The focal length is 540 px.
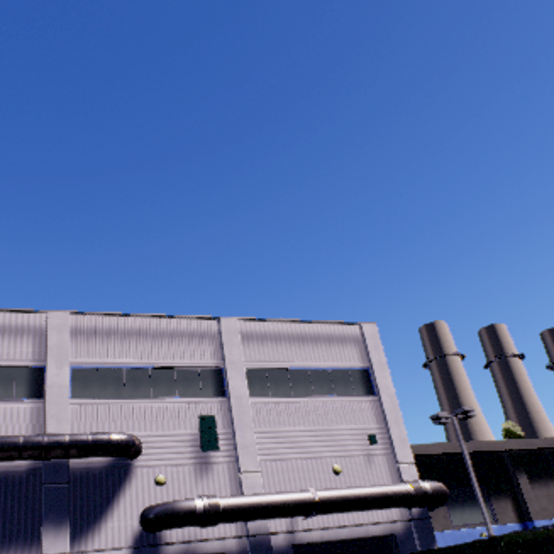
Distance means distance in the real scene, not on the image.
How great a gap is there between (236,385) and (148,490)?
6.20m

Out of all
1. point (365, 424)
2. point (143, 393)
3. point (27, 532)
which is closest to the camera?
point (27, 532)

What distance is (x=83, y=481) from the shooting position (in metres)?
19.8

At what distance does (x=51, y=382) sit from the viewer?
21221mm

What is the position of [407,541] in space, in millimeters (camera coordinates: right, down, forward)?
(5716, 12081, 24034)

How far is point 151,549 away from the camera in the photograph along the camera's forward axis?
64.1 feet

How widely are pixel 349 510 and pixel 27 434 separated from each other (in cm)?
1357

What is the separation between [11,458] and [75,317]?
273 inches

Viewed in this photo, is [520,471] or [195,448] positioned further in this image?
[520,471]

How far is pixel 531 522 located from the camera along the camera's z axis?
3943cm

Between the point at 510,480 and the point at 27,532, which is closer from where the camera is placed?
the point at 27,532

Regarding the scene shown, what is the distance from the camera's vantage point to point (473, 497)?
39230mm

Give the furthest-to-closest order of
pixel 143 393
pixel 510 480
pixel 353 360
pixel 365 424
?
pixel 510 480, pixel 353 360, pixel 365 424, pixel 143 393

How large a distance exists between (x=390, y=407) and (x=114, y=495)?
46.4 ft

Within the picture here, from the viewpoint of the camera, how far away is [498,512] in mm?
39222

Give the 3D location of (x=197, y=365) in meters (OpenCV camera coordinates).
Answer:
(-3.77, 4.37, 24.57)

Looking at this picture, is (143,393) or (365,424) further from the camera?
(365,424)

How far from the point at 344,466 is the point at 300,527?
12.1 feet

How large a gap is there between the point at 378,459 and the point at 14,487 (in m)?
16.2

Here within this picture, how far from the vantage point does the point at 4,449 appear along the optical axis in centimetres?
1830

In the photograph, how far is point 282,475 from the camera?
2332 cm

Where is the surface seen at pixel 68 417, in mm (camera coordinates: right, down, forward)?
(-8498, 5938, 20730)

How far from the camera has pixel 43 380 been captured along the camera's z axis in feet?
70.3
